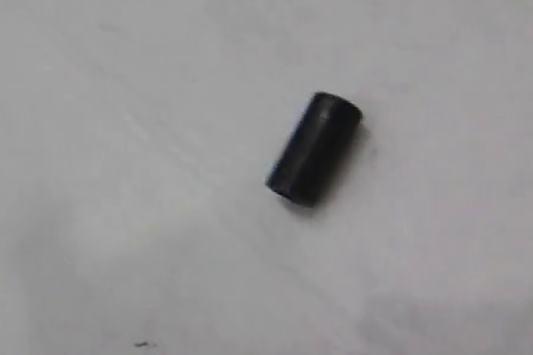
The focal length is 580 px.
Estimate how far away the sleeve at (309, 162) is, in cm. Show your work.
Actual size ≈ 3.5 cm
Edge pixels: (288, 201), (344, 100)
Size in the image = sqrt((344 - 288)^2 + (201 - 100)^2) = 115 px
Depth = focal length * actual size / size in the image = 580 * 3.5 / 115 = 17.7 cm
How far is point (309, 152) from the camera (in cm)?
18.1
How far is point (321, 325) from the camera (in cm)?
18.8
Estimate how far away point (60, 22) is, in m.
0.242
